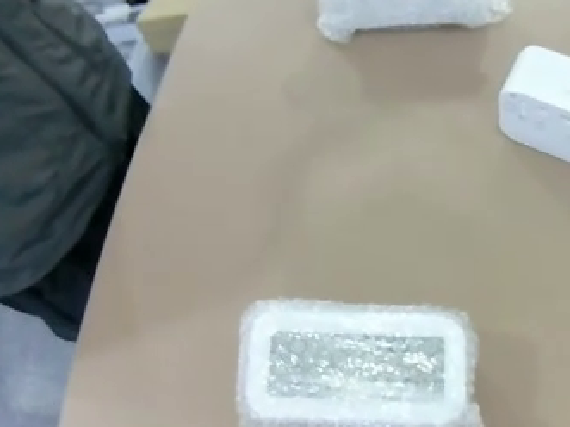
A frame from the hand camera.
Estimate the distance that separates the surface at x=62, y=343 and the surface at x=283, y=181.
128.9 centimeters
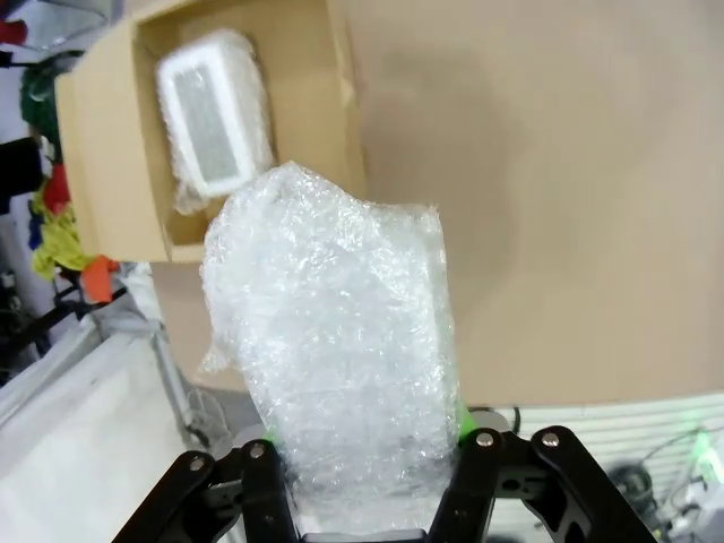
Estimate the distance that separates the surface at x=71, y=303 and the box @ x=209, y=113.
175.4 centimeters
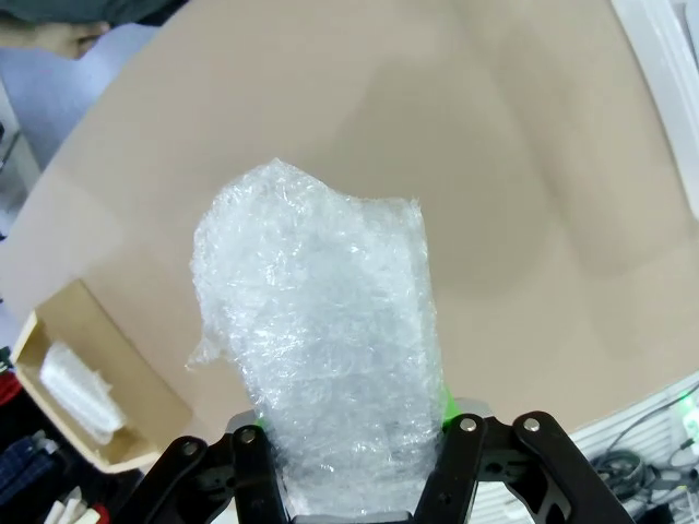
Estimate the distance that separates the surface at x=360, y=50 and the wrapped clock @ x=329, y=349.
26.2 centimeters
